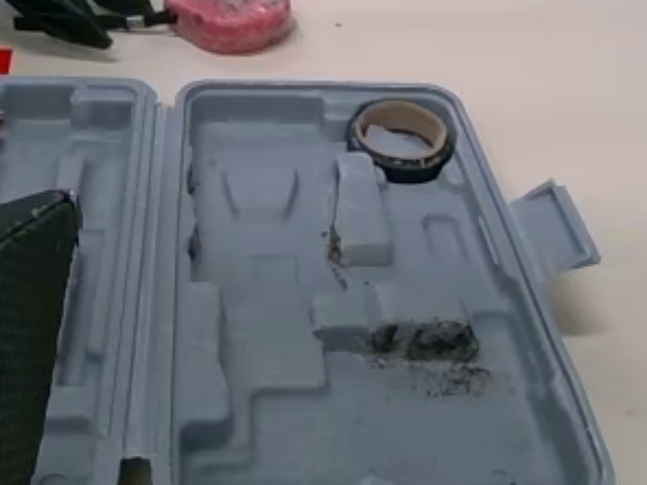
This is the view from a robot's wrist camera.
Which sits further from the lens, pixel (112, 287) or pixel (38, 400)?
Pixel (112, 287) sits farther back.
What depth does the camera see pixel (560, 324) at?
Approximately 29.0 centimetres.
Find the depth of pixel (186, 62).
Close to 40.1 centimetres.
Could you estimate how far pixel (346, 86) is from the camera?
The depth is 35.6 centimetres.
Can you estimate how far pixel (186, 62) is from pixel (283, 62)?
approx 4.6 centimetres
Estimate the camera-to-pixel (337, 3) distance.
It's 45.8 centimetres away.
